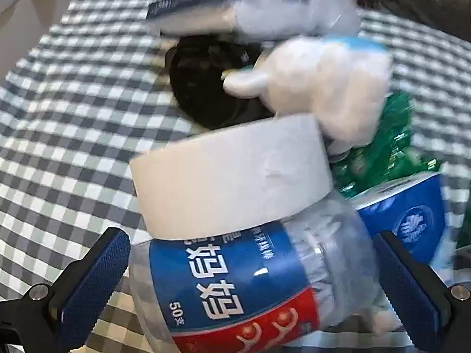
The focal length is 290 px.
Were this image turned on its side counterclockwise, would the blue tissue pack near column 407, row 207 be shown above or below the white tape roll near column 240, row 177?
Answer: above
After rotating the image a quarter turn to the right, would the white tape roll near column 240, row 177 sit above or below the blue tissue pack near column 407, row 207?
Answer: above
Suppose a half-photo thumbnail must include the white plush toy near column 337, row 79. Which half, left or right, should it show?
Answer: right
